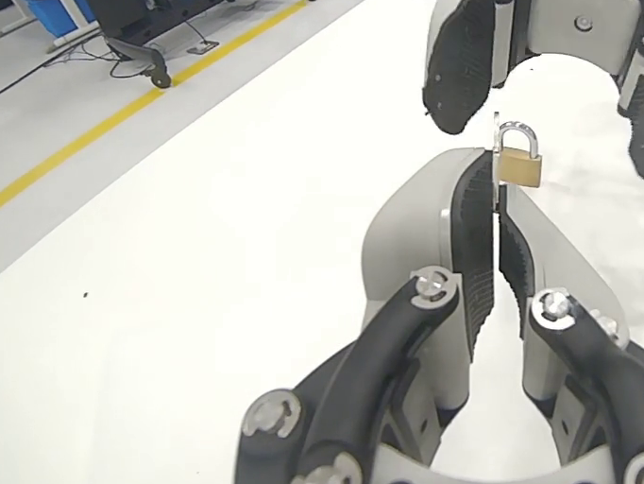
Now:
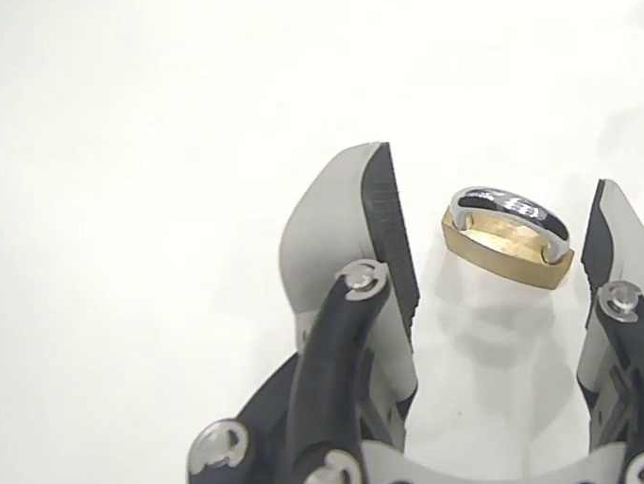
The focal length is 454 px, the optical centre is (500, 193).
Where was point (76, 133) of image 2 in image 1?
[322, 150]
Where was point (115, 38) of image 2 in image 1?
[334, 118]
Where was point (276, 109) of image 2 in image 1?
[413, 138]
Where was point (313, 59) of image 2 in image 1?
[427, 121]
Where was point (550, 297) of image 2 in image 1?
[536, 189]
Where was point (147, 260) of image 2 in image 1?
[363, 187]
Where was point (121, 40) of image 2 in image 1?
[337, 119]
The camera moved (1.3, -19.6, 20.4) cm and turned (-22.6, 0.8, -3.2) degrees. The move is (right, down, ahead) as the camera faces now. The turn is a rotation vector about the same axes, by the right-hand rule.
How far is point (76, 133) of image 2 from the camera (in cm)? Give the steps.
Same point in image 1: (322, 150)
Lens distortion: too large to triangulate
Depth by eye ≈ 19.2 cm
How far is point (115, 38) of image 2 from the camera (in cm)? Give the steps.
Same point in image 1: (334, 118)
Lens distortion: too large to triangulate
Depth by eye ≈ 21.3 cm
